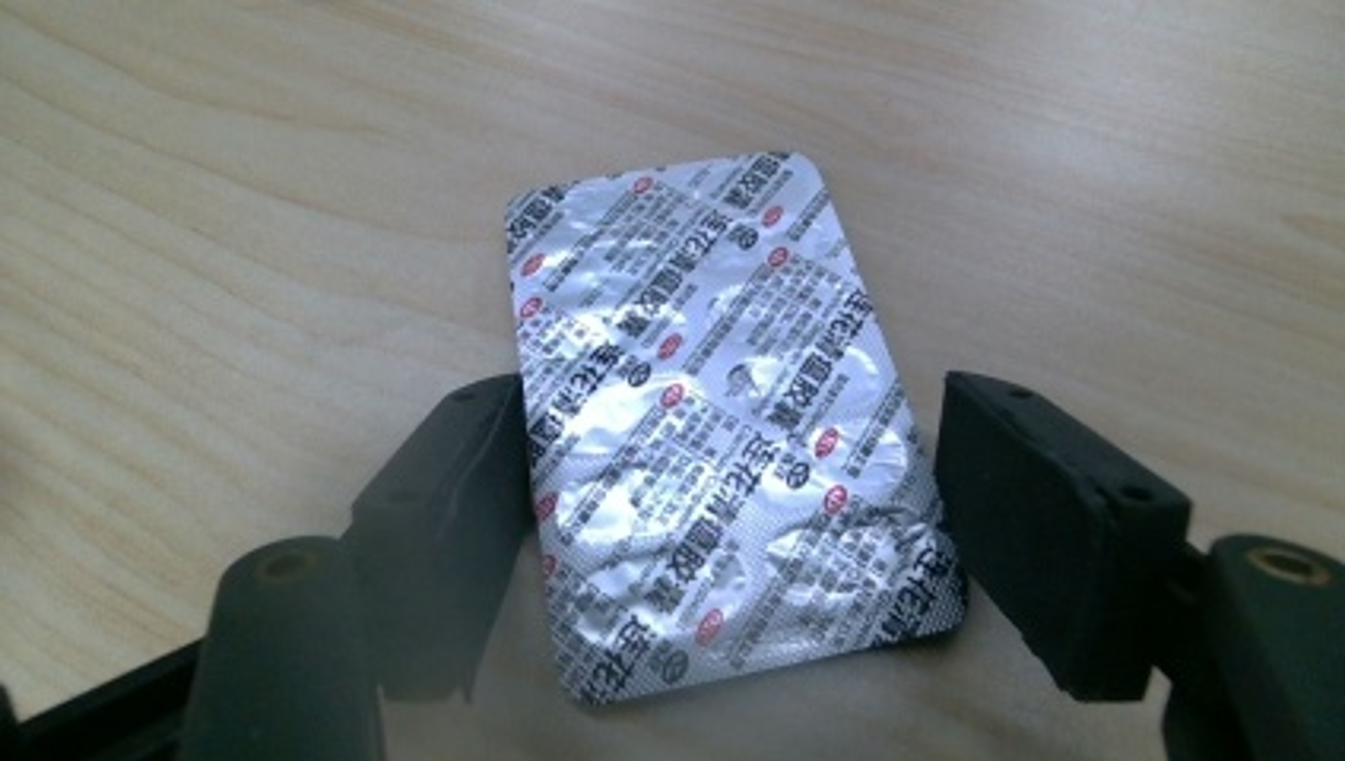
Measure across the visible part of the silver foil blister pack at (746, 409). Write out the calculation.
True span ≈ 4.9 cm
Endpoints: (529, 455), (896, 378)
Apparent span = √((896 − 529)² + (455 − 378)²) = 375 px
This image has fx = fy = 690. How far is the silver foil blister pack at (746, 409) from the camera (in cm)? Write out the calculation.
Distance from the camera = focal length × true span ÷ apparent span = 690 × 4.9 ÷ 375 = 9.0 cm
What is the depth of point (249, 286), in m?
0.12
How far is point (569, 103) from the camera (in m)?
0.14
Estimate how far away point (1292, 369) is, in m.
0.12
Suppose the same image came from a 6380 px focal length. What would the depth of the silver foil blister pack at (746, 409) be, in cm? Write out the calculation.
Distance from the camera = focal length × true span ÷ apparent span = 6380 × 4.9 ÷ 375 = 83.4 cm
